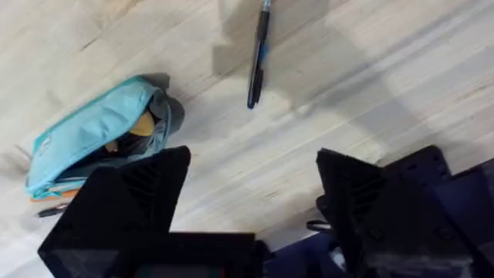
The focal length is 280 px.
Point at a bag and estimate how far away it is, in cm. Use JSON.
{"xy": [100, 131], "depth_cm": 33.2}
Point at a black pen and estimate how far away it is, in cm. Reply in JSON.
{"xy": [258, 54], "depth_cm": 36.7}
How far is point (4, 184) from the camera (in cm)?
47.5
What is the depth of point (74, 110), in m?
0.413
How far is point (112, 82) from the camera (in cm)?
39.4
